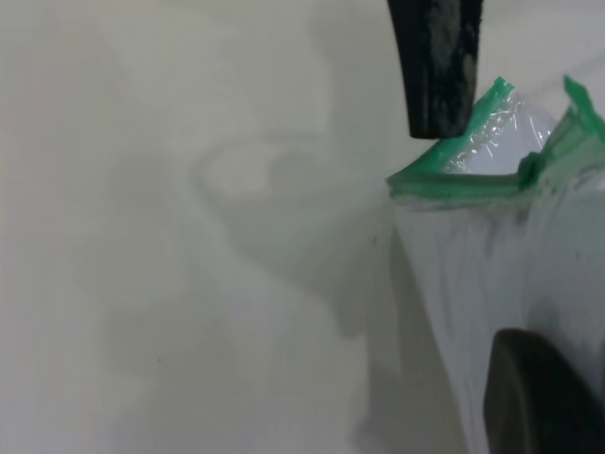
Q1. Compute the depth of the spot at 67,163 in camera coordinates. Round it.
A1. Maybe 34 centimeters.

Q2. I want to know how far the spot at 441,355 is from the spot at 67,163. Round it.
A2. Looks like 22 centimeters.

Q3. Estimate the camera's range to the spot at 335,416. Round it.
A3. Maybe 27 centimeters.

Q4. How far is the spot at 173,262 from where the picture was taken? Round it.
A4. I'd estimate 31 centimeters.

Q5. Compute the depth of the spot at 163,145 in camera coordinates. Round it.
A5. About 35 centimeters from the camera.

